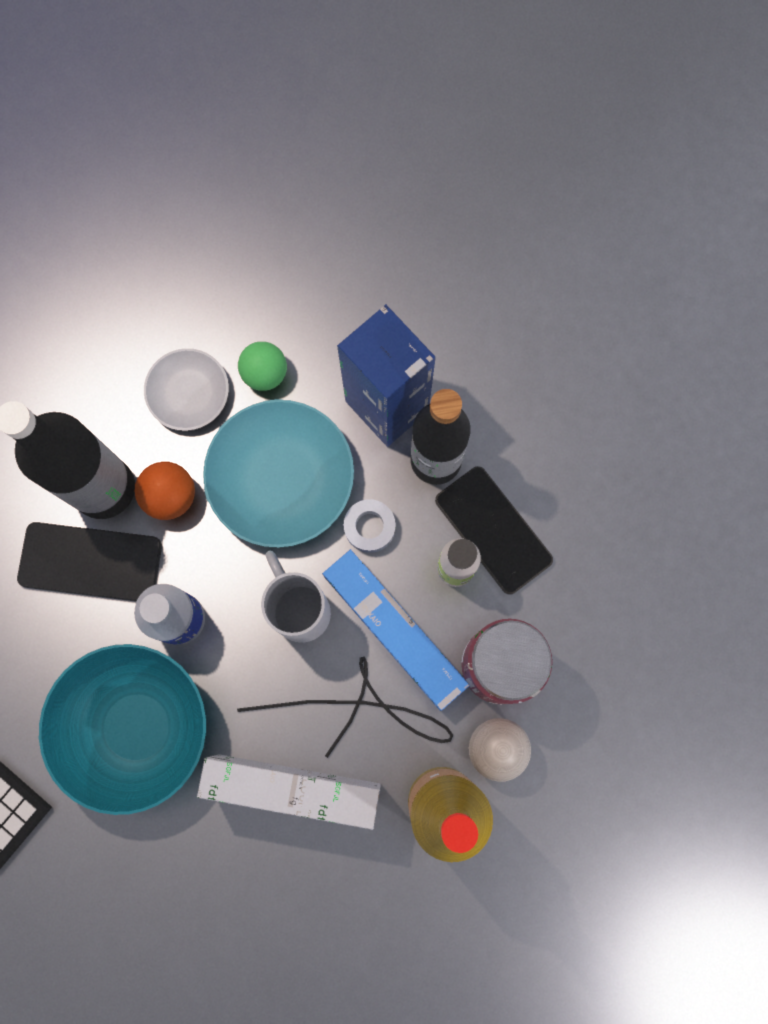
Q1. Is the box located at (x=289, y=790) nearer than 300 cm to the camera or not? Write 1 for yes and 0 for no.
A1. 1

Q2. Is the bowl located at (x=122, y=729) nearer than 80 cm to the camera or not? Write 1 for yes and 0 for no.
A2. 0

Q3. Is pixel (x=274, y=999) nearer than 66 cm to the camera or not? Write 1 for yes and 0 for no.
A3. 0

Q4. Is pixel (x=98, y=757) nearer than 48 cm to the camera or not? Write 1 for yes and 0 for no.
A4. 0

